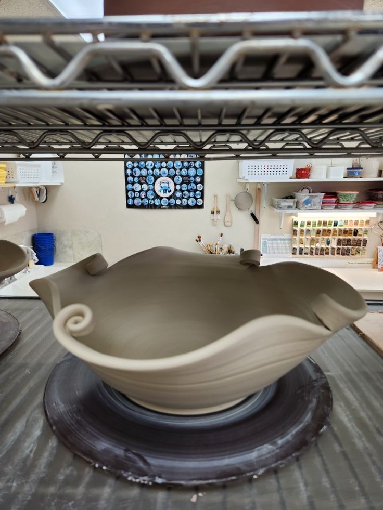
Estimate the distance between the camera and the blue bucket. Use m. Digits only.
3.03
What depth does the camera see the white plastic basket at pixel (266, 169) at, in m? Digits only.
2.75
Is the spot at (163, 292) less than 1.9 m away from where the picture was taken? (Y/N)
Y
What's the depth to the spot at (33, 210), in m? Digits only.
3.12
What's the z-distance of the spot at (348, 393) from the camera, in m? Digits only.
1.04
Tell me the distance from the camera to the spot at (330, 229). Use m. Digits only.
2.97
How far off is the blue bucket at pixel (44, 247) from the white plastic basket at pixel (266, 169), in m? Digits only.
1.67
